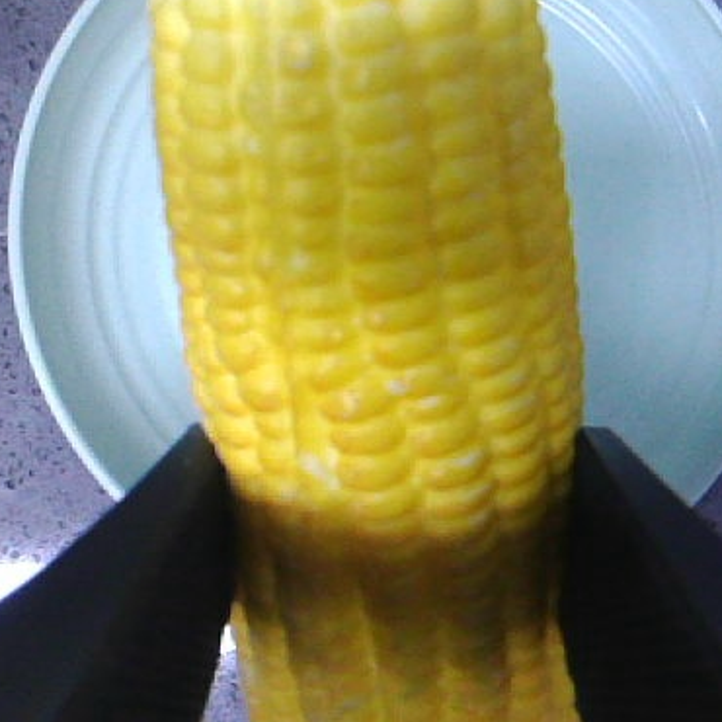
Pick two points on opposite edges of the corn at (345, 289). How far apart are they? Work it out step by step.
Actual size ~ 4.2 cm
Endpoints: (184, 303), (572, 270)
Apparent size = sqrt((572 - 184)**2 + (303 - 270)**2) = 389 px
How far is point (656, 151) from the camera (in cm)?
26.6
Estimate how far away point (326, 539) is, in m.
0.10
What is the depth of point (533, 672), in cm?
11.5
